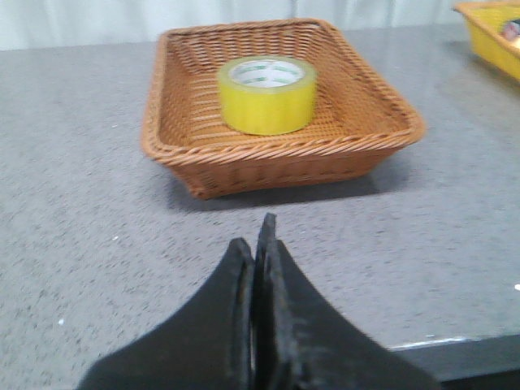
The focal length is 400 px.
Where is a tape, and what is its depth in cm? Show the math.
Location: (268, 91)
Opposite edges: (219, 95), (314, 95)
Apparent size = 314 − 219 = 95 px
Physical size ≈ 10.2 cm
Distance = focal length × physical size ÷ apparent size = 400 × 10.2 ÷ 95 = 42.9 cm
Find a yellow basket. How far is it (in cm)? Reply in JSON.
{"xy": [486, 18], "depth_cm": 61.9}
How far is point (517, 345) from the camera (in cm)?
25.6
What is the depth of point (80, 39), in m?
0.72
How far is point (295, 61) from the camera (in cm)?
46.6
